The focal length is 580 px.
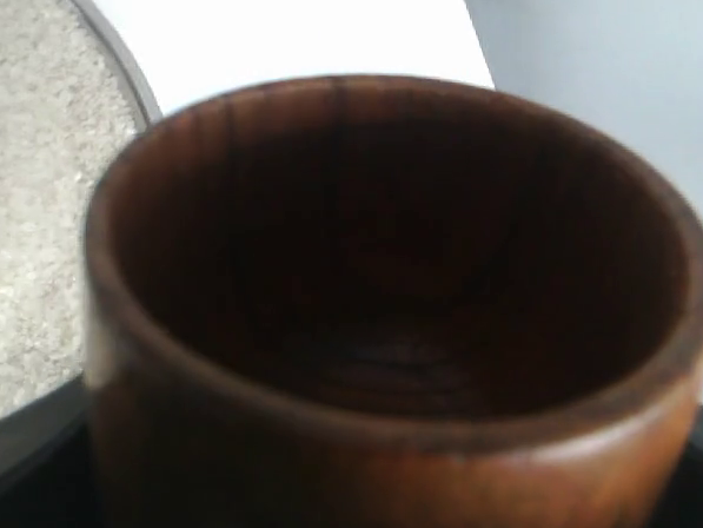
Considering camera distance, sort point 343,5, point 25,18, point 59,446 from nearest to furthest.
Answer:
point 59,446, point 25,18, point 343,5

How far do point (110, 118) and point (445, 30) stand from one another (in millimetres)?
299

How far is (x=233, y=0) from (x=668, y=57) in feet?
1.029

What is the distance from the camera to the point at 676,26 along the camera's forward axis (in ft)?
1.334

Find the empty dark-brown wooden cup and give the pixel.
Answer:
(393, 329)

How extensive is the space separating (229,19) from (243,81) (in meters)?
0.035

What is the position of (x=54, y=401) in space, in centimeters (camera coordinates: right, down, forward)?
(-4.1, 1.9, 8.3)

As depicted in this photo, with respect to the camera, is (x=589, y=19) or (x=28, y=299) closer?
(x=28, y=299)

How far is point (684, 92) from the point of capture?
1.392 feet

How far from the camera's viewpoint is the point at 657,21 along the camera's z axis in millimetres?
413

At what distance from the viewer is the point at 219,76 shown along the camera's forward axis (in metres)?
0.316

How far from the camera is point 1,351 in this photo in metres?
0.229

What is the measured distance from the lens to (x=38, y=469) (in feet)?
0.232

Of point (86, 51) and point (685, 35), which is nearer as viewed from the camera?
point (86, 51)

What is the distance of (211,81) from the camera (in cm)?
31.3

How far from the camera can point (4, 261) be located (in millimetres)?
230

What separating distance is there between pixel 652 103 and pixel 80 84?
1.321ft

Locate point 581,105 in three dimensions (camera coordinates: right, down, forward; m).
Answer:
(0.192, -0.133, 0.481)
